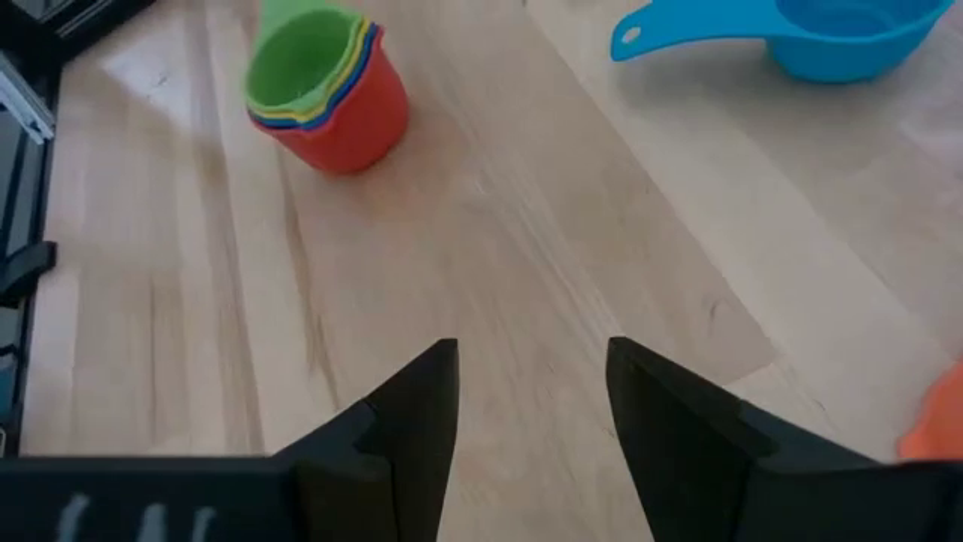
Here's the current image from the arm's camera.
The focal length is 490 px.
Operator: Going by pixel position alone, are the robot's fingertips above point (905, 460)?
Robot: yes
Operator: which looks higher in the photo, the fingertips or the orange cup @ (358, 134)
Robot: the orange cup @ (358, 134)
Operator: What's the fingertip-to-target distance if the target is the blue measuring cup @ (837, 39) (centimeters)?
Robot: 19.0
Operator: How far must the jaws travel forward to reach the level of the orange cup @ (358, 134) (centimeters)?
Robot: 17.8
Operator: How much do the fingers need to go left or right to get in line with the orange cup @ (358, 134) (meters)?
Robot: 0.079 left
